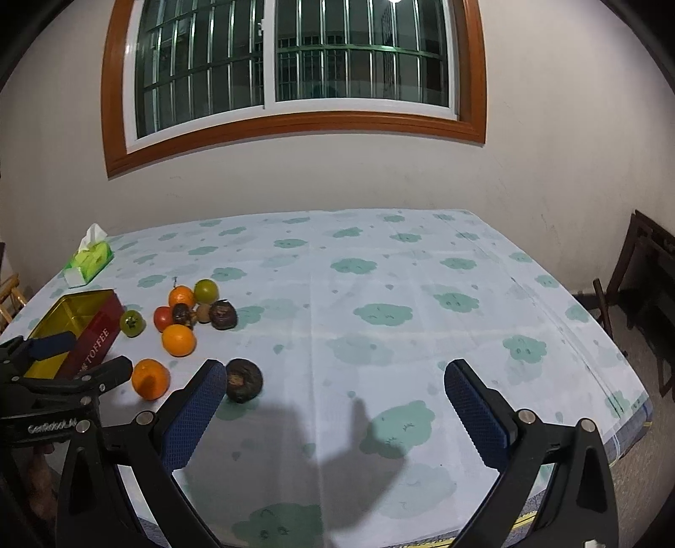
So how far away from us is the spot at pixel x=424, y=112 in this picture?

29.6 in

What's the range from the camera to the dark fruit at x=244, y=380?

8.1 in

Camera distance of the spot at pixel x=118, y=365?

5.1 in

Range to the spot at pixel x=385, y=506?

5.1 in

